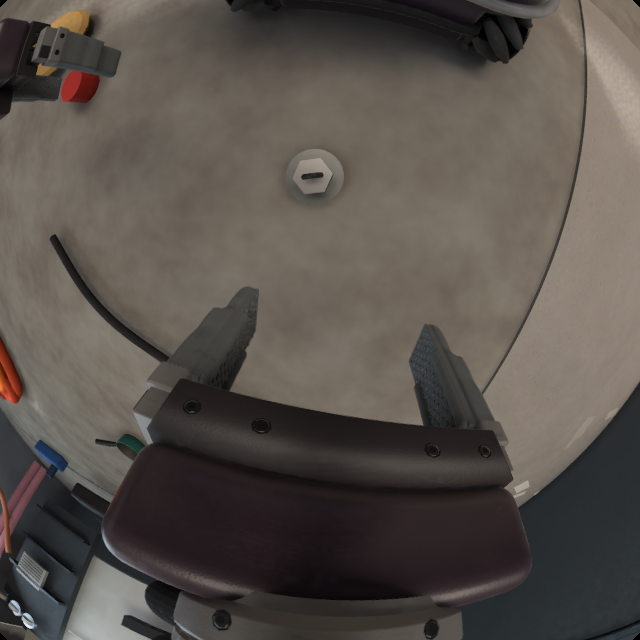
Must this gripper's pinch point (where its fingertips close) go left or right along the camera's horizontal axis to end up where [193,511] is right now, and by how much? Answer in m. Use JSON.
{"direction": "left", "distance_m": 0.034}

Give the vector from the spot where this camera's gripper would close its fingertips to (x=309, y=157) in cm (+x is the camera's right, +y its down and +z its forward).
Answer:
(-2.5, -22.4, 16.7)

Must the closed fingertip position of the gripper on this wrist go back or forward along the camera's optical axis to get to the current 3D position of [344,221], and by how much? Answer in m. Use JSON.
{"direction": "forward", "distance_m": 0.215}

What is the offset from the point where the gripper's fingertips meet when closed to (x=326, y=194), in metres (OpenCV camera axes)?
(-0.002, -0.177, 0.191)

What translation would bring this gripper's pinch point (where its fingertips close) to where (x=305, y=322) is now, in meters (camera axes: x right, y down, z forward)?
(-0.035, 0.000, 0.301)

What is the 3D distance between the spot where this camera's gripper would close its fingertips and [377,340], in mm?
321

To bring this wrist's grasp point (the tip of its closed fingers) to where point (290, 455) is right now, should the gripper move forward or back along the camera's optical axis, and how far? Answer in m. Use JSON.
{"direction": "back", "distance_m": 0.100}

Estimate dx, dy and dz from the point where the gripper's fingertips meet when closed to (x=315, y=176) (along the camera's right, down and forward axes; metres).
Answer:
(-0.016, -0.179, 0.144)

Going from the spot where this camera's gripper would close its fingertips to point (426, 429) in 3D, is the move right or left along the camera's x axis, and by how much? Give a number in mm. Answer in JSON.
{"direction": "right", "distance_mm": 18}

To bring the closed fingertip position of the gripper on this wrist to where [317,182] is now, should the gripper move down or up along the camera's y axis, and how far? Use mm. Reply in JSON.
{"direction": "up", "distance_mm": 179}

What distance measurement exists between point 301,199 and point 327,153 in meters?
0.07

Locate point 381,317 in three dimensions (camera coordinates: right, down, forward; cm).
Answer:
(10.2, -0.4, 43.8)

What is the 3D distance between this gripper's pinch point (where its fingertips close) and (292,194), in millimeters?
276

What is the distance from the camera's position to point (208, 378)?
0.08m

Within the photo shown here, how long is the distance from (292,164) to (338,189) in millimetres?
73

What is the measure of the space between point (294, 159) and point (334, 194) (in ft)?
0.24

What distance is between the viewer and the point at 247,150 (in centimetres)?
32.5

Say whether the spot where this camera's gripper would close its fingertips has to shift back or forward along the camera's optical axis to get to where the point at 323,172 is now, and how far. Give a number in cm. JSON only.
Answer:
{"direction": "forward", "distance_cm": 15.2}

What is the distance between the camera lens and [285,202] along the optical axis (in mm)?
361

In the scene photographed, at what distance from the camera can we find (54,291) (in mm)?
471
